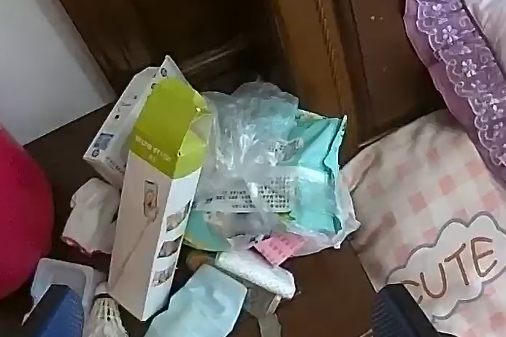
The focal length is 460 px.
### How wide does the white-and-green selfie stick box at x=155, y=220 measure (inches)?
Roughly 2.5 inches.

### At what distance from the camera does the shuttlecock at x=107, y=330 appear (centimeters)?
Roughly 40.2 centimeters.

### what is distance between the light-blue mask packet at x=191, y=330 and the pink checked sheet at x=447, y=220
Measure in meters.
Roughly 0.267 meters.

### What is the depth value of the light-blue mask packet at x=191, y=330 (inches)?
Roughly 16.0 inches.

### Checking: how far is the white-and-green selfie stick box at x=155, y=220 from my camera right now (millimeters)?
Roughly 374 millimeters.

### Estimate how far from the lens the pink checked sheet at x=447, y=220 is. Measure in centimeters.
Roughly 40.4 centimeters.

